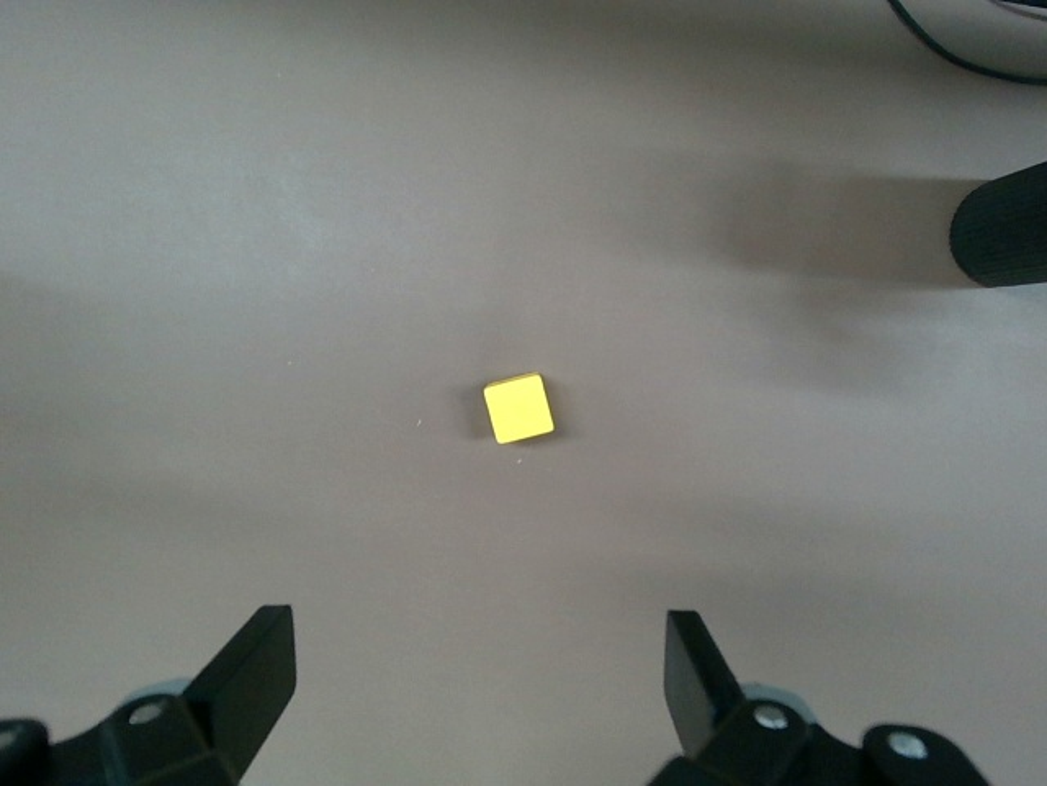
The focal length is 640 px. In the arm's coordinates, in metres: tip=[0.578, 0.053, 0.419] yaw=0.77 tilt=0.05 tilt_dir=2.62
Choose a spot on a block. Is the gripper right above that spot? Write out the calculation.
Block: pixel (517, 405)
Spot straight below the gripper: (517, 436)
Offset right in the image ≈ 0.001 m
Offset up in the image ≈ 0.027 m
Image right, in the arm's axes = (cos(yaw), sin(yaw)) = (cos(0.77), sin(0.77)) = (0.718, 0.696)
Image up, in the arm's axes = (-sin(yaw), cos(yaw)) = (-0.696, 0.718)
Move = offset right × image right + offset up × image up = 0.001 × (0.718, 0.696) + 0.027 × (-0.696, 0.718) = (-0.018, 0.020) m
New position = tip + move = (0.578, 0.053) + (-0.018, 0.020) = (0.560, 0.073) m
Distance to move = √((-0.018)² + 0.020²) = 0.027 m
Lined up (within 0.02 m)? 0.027 ≥ 0.02, so no
